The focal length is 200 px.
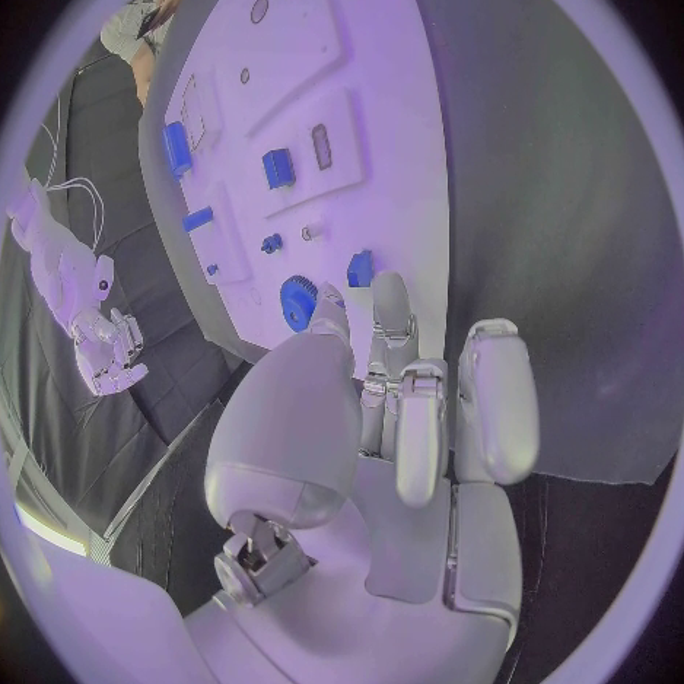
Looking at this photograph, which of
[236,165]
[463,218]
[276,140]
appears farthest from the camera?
[236,165]

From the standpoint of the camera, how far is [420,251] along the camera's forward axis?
12.4 centimetres

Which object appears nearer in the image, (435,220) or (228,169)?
(435,220)

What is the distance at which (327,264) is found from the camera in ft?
0.58

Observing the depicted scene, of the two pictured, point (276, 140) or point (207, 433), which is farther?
point (207, 433)

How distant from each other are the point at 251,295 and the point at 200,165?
0.17 metres

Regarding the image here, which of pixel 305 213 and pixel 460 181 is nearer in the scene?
pixel 460 181

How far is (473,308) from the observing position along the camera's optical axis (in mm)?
128

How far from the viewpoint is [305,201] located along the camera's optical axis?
0.15 metres

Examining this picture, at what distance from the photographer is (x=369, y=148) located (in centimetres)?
10.2

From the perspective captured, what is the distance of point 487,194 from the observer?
0.280 feet

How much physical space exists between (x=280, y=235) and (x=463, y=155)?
167 mm

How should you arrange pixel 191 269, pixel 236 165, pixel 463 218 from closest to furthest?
pixel 463 218 → pixel 236 165 → pixel 191 269

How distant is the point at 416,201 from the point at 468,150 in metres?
0.04

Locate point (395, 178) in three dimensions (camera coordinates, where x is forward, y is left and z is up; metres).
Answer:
(0.106, -0.033, 0.082)

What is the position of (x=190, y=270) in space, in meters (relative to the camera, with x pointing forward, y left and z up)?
(0.414, 0.392, 0.148)

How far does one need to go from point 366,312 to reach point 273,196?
122 millimetres

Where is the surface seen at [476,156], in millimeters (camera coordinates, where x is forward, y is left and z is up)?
(78, -75, 84)

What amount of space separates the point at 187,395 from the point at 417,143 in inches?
56.72

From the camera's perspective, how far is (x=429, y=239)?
0.382 ft

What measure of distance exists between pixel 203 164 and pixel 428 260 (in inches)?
11.33

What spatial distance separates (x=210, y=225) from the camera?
222mm

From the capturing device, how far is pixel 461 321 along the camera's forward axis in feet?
0.45
